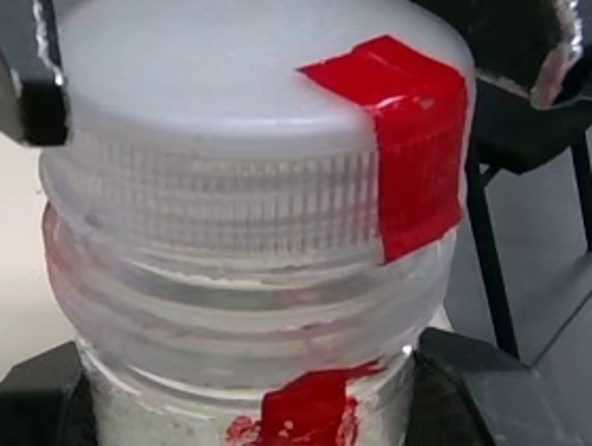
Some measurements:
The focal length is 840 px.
| point (368, 396) z-depth (millimeters) | 75 |
| lens-to-point (332, 62) distance (millimeters) | 67 |
| point (219, 224) range from camera (millimeters) | 61 |
| depth of point (270, 404) (millimeters) | 70 |
| point (75, 245) z-depth (millimeters) | 67 |
